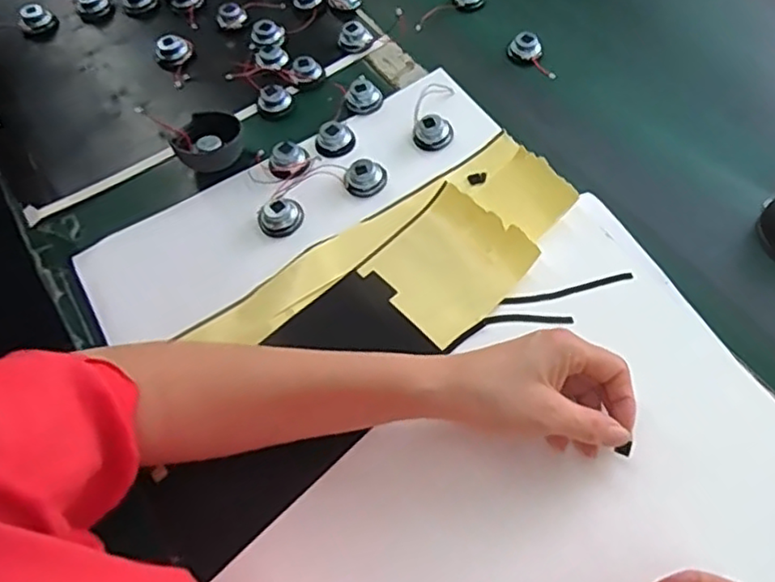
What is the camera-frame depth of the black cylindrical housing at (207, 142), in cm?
57.8
